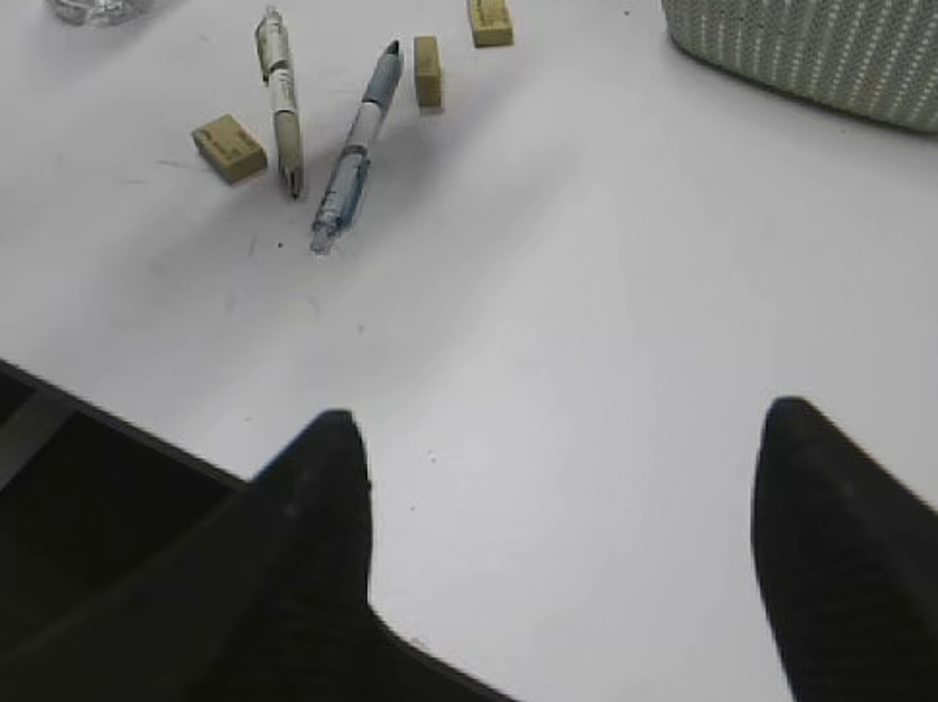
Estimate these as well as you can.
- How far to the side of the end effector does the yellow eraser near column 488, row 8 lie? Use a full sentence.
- The side-to-side move that centers the gripper on the yellow eraser near column 488, row 8 is 3.5 cm to the left.
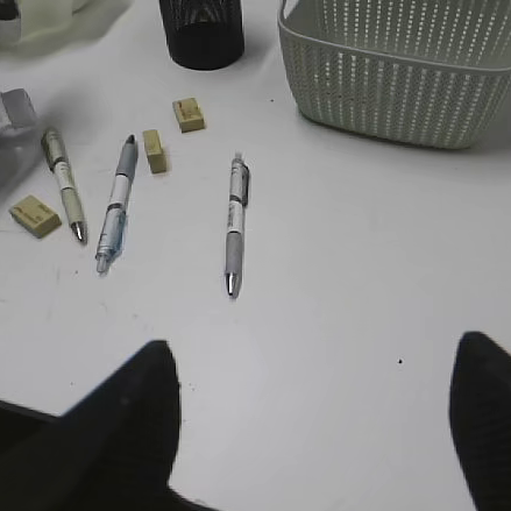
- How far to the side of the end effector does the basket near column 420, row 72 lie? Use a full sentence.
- The side-to-side move that centers the gripper on the basket near column 420, row 72 is 8.5 cm to the right.
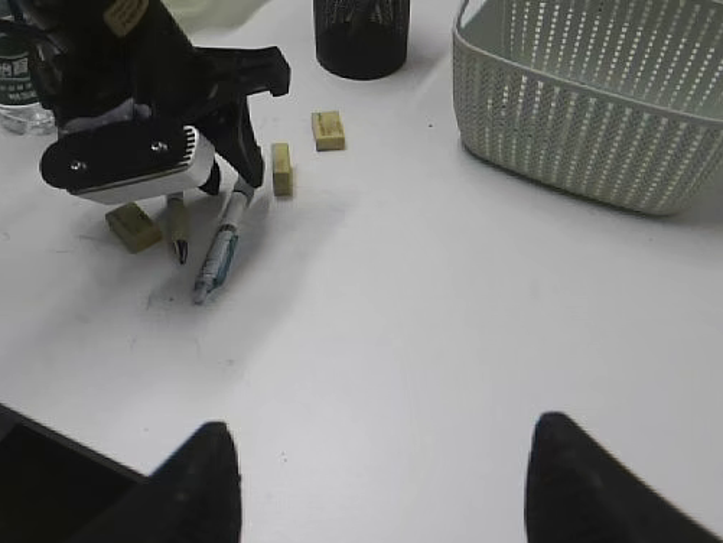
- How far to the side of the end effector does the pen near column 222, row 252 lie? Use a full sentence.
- The side-to-side move that centers the gripper on the pen near column 222, row 252 is 9.8 cm to the left.
